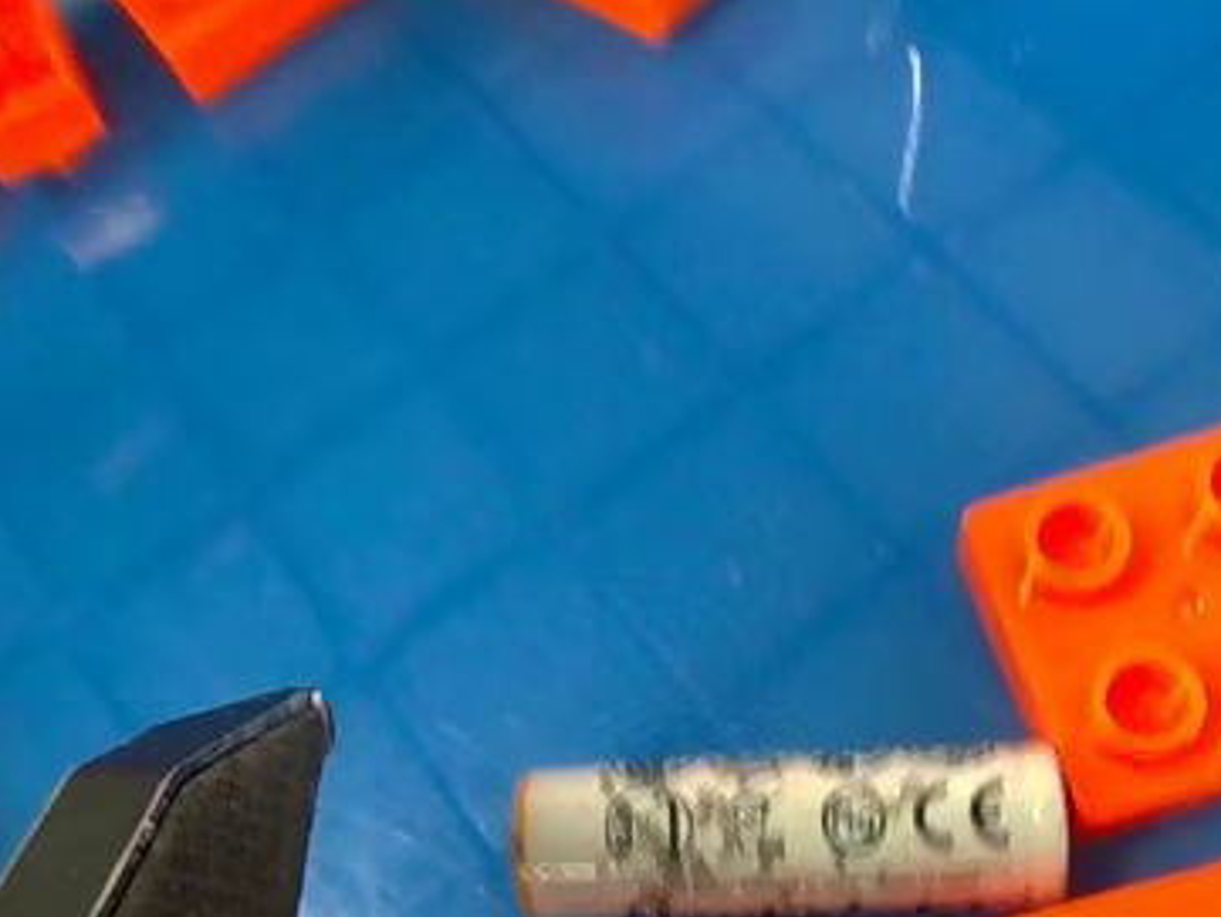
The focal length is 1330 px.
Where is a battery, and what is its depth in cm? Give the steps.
Pixel: (904, 830)
Endpoints: (512, 848), (1066, 822)
Apparent size = sqrt((1066 - 512)^2 + (848 - 822)^2) = 555 px
Physical size ≈ 4.8 cm
Distance = focal length * physical size / apparent size = 1330 * 4.8 / 555 = 11.5 cm
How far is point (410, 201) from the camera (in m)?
0.164
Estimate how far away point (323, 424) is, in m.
0.154
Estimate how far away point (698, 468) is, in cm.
14.3
